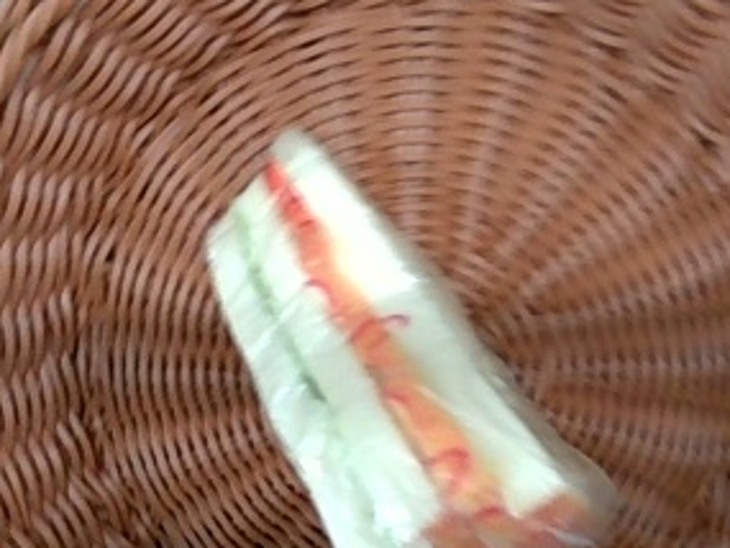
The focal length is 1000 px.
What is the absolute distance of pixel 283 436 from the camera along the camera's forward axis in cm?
24.0

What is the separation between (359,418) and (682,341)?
131 millimetres

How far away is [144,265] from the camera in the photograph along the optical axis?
319mm

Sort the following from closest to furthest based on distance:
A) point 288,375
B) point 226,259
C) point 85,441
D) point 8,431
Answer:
point 288,375 → point 226,259 → point 8,431 → point 85,441

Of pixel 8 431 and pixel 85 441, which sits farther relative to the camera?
pixel 85 441

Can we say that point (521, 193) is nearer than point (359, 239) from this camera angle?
No

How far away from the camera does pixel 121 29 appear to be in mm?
285

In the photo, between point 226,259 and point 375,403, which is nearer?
point 375,403

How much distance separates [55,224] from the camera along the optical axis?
0.307 metres

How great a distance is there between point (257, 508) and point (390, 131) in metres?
0.128

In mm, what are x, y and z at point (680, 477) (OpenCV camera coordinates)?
(101, 65, 311)

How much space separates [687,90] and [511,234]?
65 mm

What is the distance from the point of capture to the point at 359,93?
1.011 feet

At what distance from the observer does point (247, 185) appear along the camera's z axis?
12.35 inches

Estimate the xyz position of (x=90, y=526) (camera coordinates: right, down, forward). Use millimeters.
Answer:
(-90, 83, 320)

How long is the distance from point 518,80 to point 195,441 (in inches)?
6.00

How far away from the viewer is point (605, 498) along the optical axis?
0.687 feet

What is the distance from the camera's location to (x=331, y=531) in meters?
0.215

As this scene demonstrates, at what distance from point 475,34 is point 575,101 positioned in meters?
0.035

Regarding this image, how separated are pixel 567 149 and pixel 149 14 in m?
0.126

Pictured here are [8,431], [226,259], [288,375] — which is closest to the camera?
[288,375]

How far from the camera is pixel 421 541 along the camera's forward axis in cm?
20.0

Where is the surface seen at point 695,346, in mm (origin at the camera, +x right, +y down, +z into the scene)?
(103, 23, 305)
